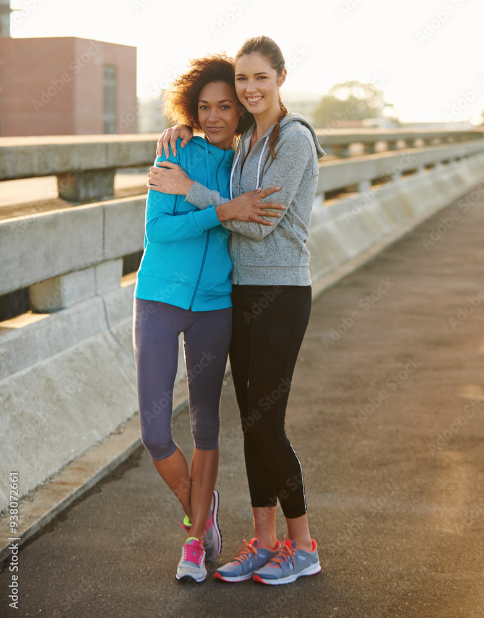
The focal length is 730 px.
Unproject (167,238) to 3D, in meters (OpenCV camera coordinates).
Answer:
(-0.32, -0.30, 3.12)

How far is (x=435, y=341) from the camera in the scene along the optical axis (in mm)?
7199

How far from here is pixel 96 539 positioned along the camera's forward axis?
11.5ft

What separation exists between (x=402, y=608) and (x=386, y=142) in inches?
681

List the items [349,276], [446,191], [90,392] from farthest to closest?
[446,191] → [349,276] → [90,392]

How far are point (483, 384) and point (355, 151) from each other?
11546 mm

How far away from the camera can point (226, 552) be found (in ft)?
11.4

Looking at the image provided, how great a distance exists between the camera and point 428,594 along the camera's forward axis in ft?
10.1

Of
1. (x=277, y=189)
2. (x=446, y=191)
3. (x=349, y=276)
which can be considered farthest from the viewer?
(x=446, y=191)

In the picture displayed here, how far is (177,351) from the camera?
3305mm

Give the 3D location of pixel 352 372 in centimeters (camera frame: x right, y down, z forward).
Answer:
(94, 54, 623)

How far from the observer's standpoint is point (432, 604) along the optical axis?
9.87 ft

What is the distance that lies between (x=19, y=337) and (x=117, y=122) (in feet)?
130

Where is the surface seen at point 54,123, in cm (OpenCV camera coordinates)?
(-973, -961, 3791)

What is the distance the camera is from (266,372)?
319 centimetres

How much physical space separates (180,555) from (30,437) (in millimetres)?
1031

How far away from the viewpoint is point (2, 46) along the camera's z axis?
38.1 meters

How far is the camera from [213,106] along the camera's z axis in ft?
10.7

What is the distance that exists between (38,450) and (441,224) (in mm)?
14369

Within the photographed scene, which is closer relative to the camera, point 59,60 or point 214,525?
point 214,525

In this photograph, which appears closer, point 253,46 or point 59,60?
point 253,46

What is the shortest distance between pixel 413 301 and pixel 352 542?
5902 mm
